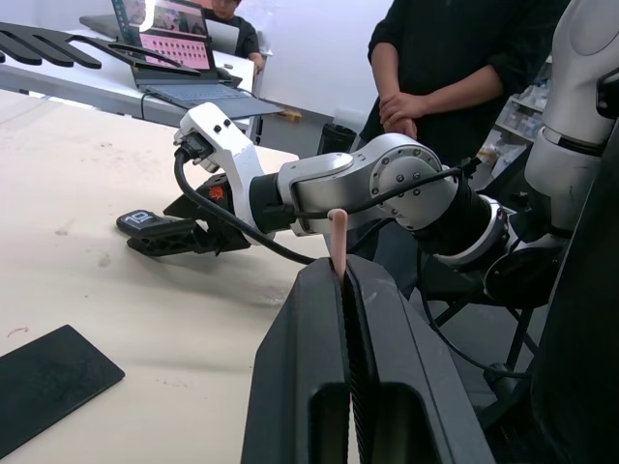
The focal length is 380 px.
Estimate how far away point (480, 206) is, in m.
0.31
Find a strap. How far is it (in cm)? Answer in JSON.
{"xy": [338, 240], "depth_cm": 8.8}
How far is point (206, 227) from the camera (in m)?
0.32
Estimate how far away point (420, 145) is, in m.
0.27
